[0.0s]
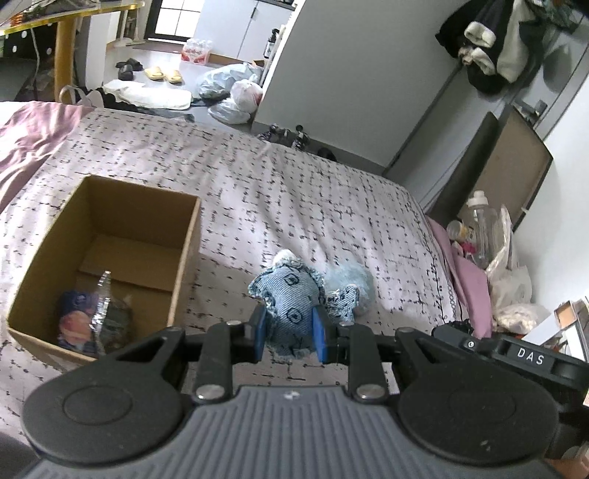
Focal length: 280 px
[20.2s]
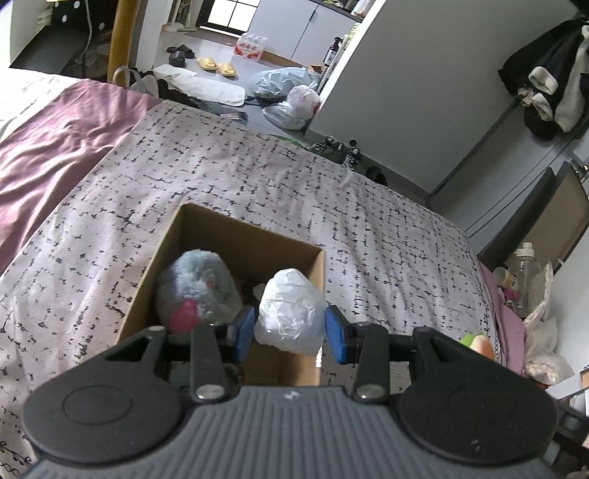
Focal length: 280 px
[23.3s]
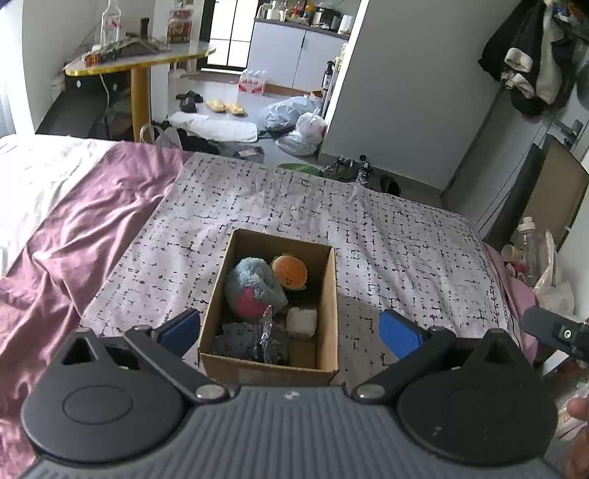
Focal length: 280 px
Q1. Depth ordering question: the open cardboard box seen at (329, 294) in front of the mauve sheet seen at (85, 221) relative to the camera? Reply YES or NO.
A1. YES

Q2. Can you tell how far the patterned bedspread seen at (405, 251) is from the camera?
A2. Around 56.0 centimeters

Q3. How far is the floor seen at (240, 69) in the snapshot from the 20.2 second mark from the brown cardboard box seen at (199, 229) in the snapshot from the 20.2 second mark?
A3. Around 191.2 centimeters

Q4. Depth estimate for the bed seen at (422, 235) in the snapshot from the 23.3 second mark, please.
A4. Around 60.0 centimeters

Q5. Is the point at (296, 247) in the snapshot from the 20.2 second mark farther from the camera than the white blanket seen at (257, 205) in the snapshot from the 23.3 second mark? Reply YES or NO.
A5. NO

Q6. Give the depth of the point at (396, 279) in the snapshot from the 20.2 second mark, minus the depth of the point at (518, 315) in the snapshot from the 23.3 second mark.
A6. -6.6 centimeters

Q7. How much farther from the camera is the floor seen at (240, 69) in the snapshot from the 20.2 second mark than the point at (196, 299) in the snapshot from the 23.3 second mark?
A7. 127.7 centimeters

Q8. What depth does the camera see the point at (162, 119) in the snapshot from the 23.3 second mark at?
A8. Around 151.9 centimeters

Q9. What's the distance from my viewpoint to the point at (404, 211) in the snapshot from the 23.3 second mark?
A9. Around 64.7 centimeters

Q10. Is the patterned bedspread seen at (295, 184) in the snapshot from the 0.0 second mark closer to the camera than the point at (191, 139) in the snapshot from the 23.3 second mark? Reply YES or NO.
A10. YES

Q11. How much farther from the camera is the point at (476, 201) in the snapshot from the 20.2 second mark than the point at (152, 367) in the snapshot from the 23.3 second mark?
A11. 109.9 centimeters

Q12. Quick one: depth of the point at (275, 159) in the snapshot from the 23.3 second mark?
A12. Around 147.8 centimeters

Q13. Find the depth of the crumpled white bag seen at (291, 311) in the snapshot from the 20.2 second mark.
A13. Around 13.7 centimeters

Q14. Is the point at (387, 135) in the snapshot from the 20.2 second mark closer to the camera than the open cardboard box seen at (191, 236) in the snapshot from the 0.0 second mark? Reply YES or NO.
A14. NO

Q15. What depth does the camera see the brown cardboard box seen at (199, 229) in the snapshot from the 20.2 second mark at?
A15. Around 25.7 centimeters

